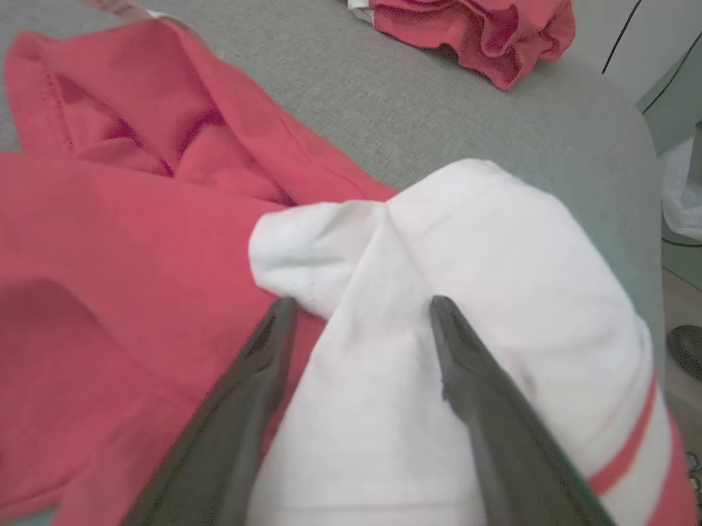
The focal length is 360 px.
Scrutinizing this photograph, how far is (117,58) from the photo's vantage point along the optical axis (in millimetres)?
130

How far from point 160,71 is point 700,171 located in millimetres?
850

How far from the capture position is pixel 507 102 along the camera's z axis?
261 mm

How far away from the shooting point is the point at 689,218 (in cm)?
57.8

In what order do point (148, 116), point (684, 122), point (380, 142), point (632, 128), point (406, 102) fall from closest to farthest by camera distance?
point (148, 116) < point (380, 142) < point (406, 102) < point (632, 128) < point (684, 122)

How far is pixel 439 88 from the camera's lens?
0.245 meters

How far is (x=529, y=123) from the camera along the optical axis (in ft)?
0.833

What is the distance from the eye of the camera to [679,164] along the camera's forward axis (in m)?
0.602

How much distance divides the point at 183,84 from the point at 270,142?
41mm

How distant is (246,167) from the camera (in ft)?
0.440

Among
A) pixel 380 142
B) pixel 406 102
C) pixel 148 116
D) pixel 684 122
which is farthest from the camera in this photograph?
pixel 684 122

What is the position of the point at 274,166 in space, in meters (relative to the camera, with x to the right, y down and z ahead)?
(-0.027, -0.034, 0.129)

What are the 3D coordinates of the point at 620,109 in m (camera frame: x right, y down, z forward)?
(0.238, -0.136, 0.307)

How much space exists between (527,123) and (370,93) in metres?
0.119

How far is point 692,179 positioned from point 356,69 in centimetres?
70.7

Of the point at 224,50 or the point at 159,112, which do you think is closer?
the point at 159,112

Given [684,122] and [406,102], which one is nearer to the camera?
[406,102]

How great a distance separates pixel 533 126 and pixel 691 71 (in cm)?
66.1

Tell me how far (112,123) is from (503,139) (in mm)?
217

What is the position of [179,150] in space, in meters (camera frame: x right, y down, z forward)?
(-0.063, -0.042, 0.135)

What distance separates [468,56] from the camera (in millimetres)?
247

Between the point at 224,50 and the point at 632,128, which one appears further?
the point at 632,128

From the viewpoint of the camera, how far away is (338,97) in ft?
0.697
